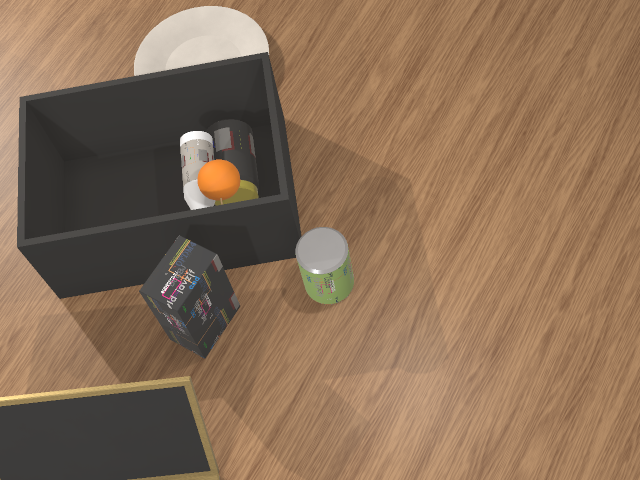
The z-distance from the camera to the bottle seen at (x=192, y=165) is 1.45 m.
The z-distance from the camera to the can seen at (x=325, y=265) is 1.34 m.
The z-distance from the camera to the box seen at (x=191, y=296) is 1.29 m.
